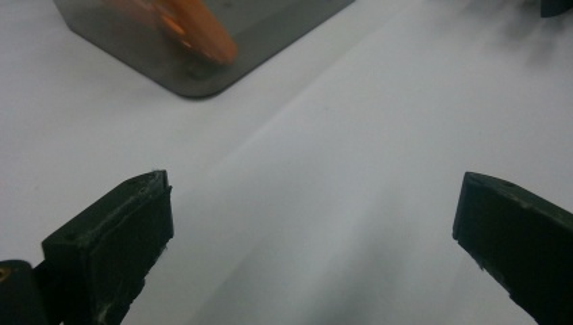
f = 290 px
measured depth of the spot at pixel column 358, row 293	4.9 inches
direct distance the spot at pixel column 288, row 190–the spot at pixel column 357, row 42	6.3 inches
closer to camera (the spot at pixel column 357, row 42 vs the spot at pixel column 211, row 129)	the spot at pixel column 211, row 129
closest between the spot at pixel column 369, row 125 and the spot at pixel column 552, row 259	the spot at pixel column 552, row 259
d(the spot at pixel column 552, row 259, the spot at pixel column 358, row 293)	3.0 inches
